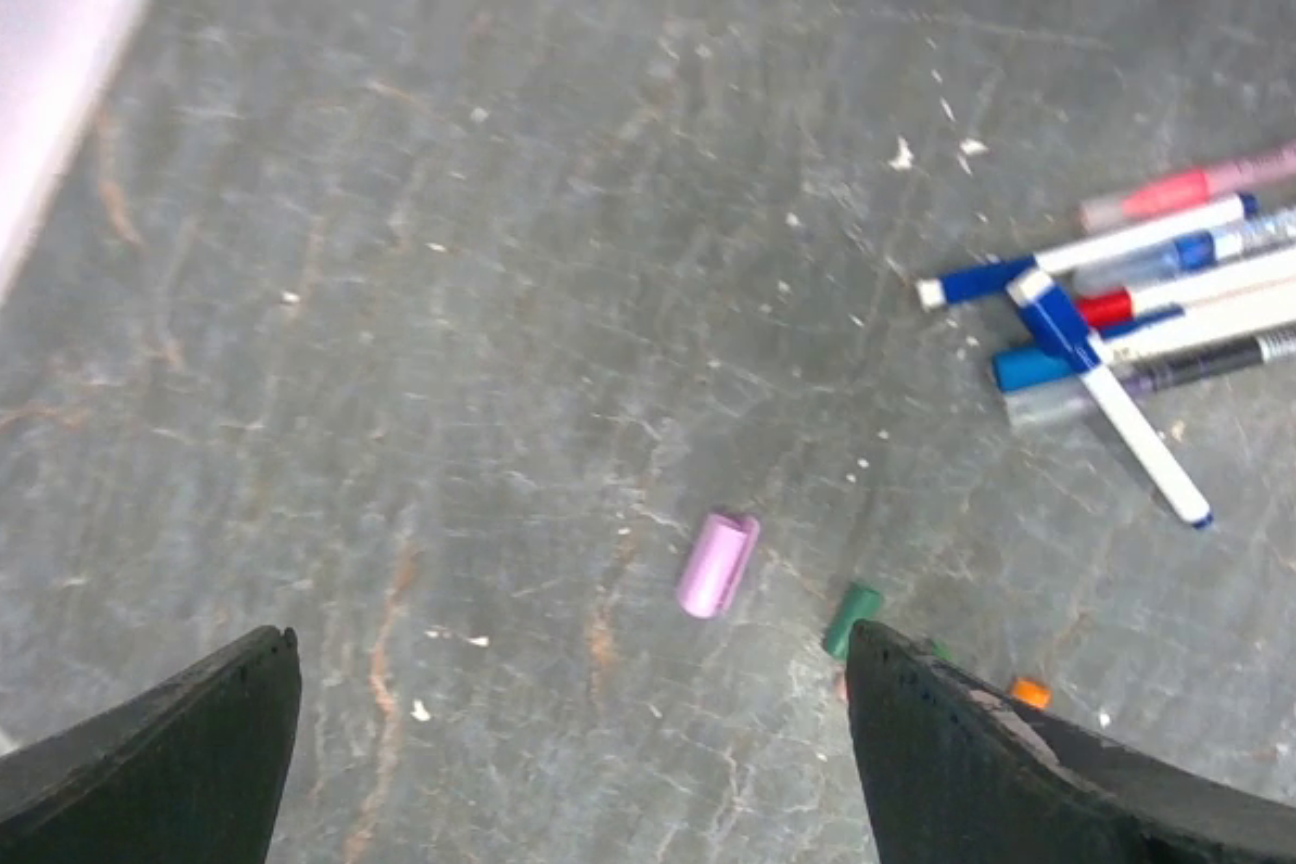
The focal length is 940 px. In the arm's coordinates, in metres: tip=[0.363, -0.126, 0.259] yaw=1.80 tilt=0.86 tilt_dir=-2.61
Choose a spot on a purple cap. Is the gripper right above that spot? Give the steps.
Purple cap: pixel (730, 532)
Spot straight below the gripper: (776, 526)
Gap right in the image ≈ -0.015 m
Gap up in the image ≈ -0.002 m
Image right, in the arm's axes = (cos(yaw), sin(yaw)) = (cos(1.80), sin(1.80)) = (-0.227, 0.974)
Image up, in the arm's axes = (-sin(yaw), cos(yaw)) = (-0.974, -0.227)
Move = gap right * image right + gap up * image up = -0.015 * (-0.227, 0.974) + (-0.002) * (-0.974, -0.227) = (0.005, -0.014) m
Target = tip + move = (0.363, -0.126) + (0.005, -0.014) = (0.368, -0.140) m
Length of the move = sqrt(0.005^2 + (-0.014)^2) = 0.015 m
Lined up (within 0.02 m)? 0.015 < 0.02, so yes
